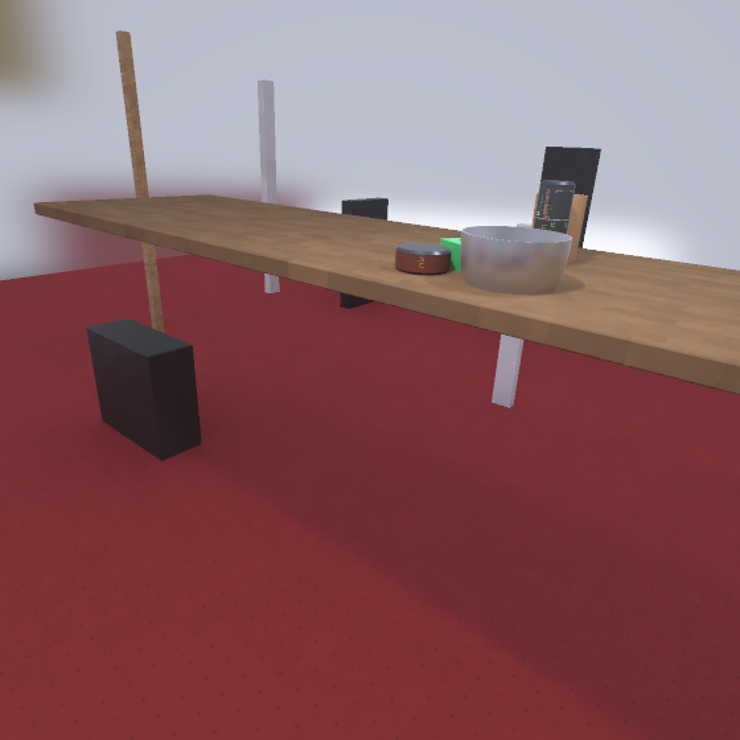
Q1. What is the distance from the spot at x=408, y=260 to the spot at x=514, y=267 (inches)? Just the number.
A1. 6.5

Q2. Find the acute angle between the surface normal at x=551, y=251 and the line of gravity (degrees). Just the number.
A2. 89

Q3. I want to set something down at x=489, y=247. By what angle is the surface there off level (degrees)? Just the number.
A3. 89

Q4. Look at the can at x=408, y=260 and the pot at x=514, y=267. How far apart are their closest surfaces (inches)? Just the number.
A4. 0.9

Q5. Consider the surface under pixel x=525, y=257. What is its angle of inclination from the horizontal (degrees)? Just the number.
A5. 88

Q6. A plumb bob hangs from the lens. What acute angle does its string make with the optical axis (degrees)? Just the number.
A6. 67

